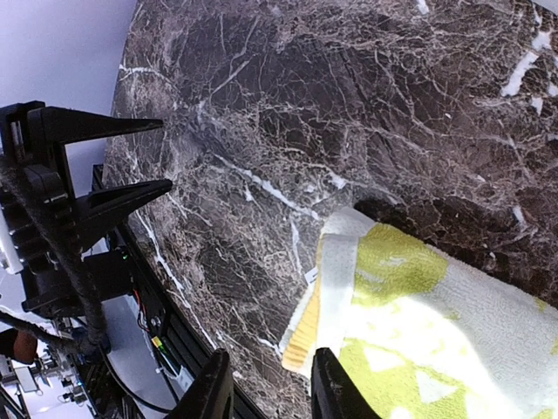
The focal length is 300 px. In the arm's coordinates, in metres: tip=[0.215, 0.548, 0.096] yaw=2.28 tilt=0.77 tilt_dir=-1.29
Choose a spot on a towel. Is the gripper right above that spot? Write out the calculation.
Towel: at (434, 340)
Going straight down, the gripper lands at: (342, 310)
Offset right in the image ≈ 0.043 m
Offset up in the image ≈ -0.009 m
Image right, in the arm's axes = (cos(yaw), sin(yaw)) = (cos(2.28), sin(2.28)) = (-0.651, 0.759)
Image up, in the arm's axes = (-sin(yaw), cos(yaw)) = (-0.759, -0.651)
Move = offset right × image right + offset up × image up = 0.043 × (-0.651, 0.759) + (-0.009) × (-0.759, -0.651) = (-0.021, 0.038) m
New position = tip + move = (0.215, 0.548) + (-0.021, 0.038) = (0.194, 0.586) m
Distance to move = √((-0.021)² + 0.038²) = 0.043 m
Lined up (within 0.02 m)? 0.043 ≥ 0.02, so no
